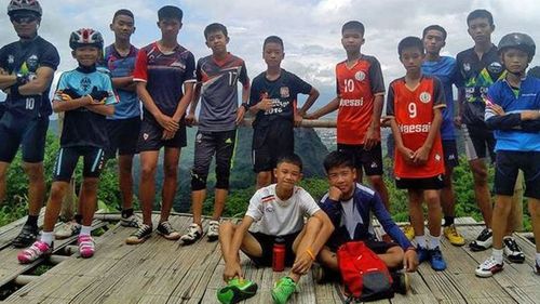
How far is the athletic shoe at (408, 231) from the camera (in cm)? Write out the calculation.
Opposite edges: (405, 225), (413, 238)
Physical size parallel to the image plane: about 15.9 cm
Size in the image = sqrt((413 - 405)^2 + (238 - 225)^2) = 15 px
Focal length: about 520 px
Distance = focal length * physical size / size in the image = 520 * 15.9 / 15 = 551.2 cm
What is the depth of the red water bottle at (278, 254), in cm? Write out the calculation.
Opposite edges: (279, 237), (278, 271)
Physical size parallel to the image plane: about 27.5 cm
Size in the image = sqrt((279 - 278)^2 + (271 - 237)^2) = 34 px
Distance = focal length * physical size / size in the image = 520 * 27.5 / 34 = 420.6 cm
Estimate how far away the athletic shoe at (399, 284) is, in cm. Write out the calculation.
Opposite edges: (401, 270), (401, 294)
Physical size parallel to the image plane: about 17.0 cm
Size in the image = 294 - 270 = 24 px
Distance = focal length * physical size / size in the image = 520 * 17.0 / 24 = 368.3 cm
